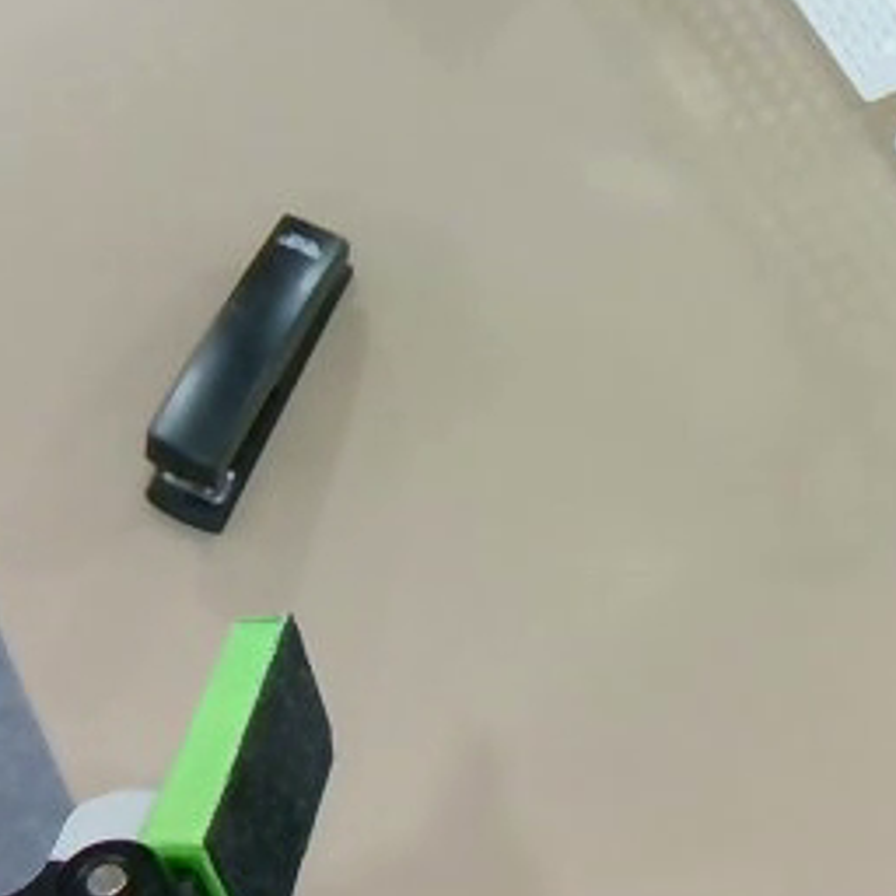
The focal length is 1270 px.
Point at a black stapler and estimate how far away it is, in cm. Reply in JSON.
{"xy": [222, 411], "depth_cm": 42.2}
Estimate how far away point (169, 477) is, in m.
0.435
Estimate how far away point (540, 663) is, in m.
0.461
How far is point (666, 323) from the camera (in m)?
0.524
